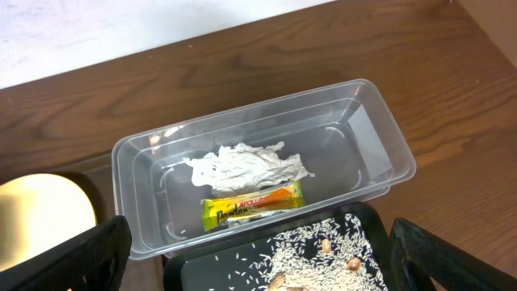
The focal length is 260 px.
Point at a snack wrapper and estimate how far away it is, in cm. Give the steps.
Position in the image: (229, 210)
Edge pixels: (202, 215), (301, 195)
Size in the image = √((301 - 202)² + (215 - 195)²) = 101 px
Physical size ≈ 13.3 cm
Distance = focal length · physical size / size in the image = 260 · 13.3 / 101 = 34.2 cm
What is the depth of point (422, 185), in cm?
38.6
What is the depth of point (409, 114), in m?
0.431
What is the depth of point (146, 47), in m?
0.468
